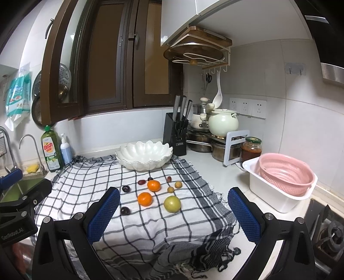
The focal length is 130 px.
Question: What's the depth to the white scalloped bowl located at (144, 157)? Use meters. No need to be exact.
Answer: 0.70 meters, roughly.

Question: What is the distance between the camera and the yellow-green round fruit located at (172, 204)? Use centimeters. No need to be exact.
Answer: I'd estimate 34 centimeters.

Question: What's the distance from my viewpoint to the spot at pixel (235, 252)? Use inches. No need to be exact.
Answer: Its depth is about 8 inches.

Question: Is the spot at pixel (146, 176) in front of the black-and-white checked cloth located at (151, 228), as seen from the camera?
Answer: no

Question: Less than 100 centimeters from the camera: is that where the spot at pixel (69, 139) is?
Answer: yes

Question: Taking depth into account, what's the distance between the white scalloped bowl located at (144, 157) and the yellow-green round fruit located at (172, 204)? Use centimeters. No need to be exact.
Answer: I'd say 41 centimeters.

